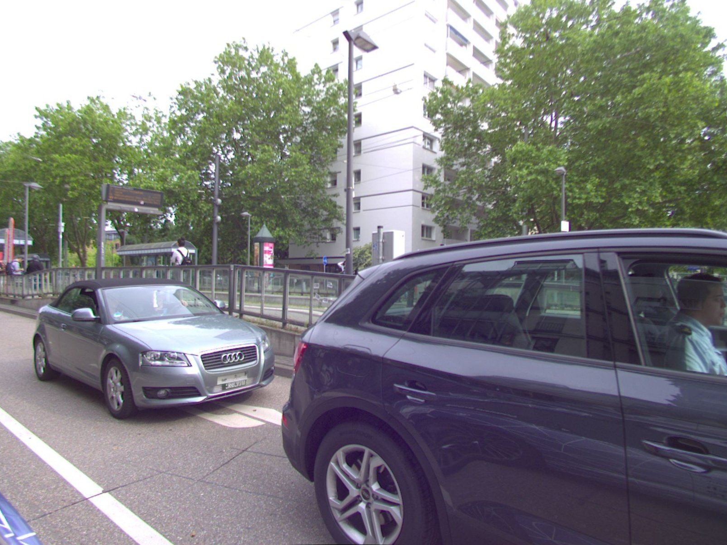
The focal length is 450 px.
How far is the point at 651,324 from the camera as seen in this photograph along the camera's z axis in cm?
240

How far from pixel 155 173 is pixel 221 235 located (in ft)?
27.0

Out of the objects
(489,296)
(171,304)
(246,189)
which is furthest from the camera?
(246,189)

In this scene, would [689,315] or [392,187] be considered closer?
[689,315]

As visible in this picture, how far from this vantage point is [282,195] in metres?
36.3

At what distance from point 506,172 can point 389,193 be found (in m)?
11.9

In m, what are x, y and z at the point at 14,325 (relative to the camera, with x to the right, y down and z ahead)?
(-9.93, 1.48, 12.59)

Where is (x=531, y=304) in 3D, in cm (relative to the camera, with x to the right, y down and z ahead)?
(73, 13, 200)

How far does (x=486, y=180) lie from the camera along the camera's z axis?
37308 mm

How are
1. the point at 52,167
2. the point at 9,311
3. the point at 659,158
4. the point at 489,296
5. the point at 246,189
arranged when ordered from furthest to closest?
the point at 52,167 → the point at 246,189 → the point at 659,158 → the point at 9,311 → the point at 489,296

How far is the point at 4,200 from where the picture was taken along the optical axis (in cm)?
4912

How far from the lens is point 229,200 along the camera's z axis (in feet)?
132

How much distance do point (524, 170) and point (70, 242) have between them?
6708 cm

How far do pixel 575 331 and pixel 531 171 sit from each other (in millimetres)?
24836

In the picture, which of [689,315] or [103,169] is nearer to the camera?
[689,315]

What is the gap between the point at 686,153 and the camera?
1078 inches

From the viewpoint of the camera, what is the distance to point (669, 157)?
27.4 m

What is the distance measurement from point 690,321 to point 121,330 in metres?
4.95

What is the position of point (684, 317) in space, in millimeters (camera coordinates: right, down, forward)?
(1862, 251, 2696)

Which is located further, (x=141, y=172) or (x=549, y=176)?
(x=141, y=172)

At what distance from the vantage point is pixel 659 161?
25404mm

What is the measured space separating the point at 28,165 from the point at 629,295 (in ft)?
180

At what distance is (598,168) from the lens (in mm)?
26856
